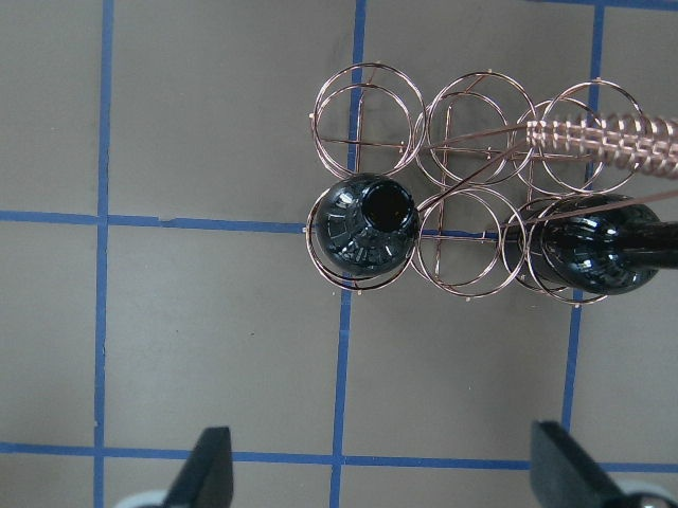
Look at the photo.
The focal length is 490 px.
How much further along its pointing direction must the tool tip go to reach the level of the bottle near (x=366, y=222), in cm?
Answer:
8.4
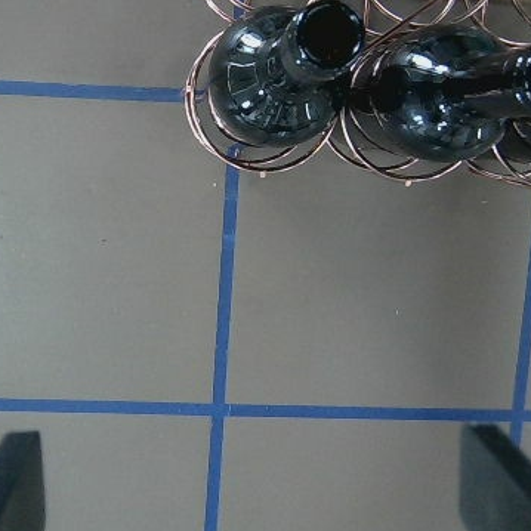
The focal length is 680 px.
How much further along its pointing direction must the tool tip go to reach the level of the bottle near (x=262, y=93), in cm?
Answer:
17.2
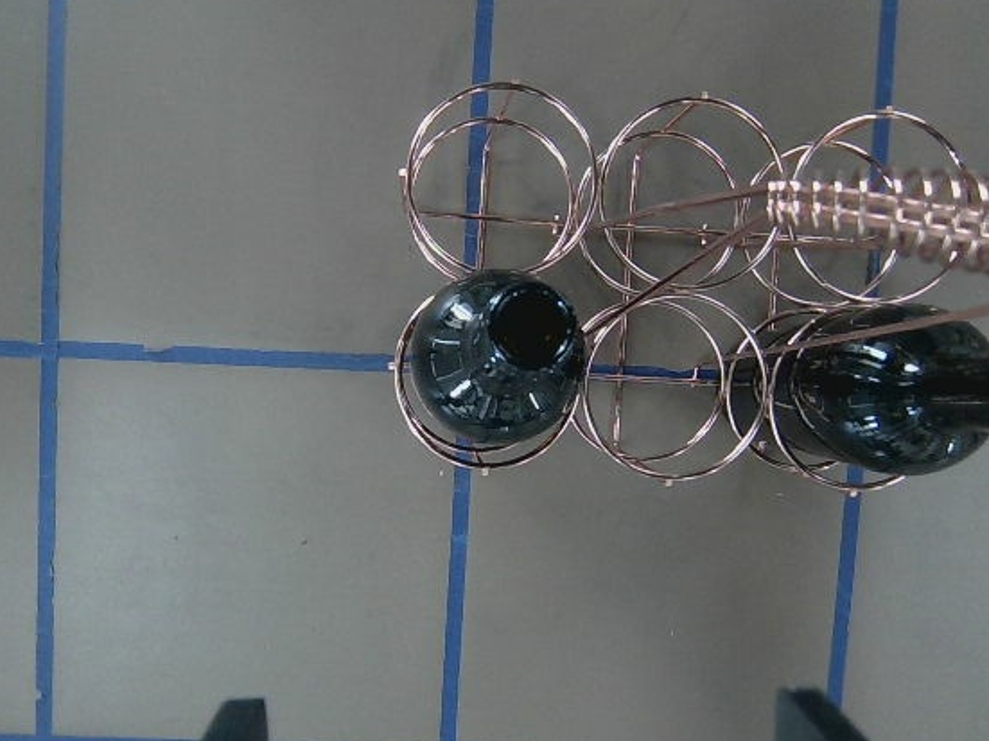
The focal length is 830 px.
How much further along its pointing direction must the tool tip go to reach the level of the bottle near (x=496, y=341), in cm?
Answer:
8.4
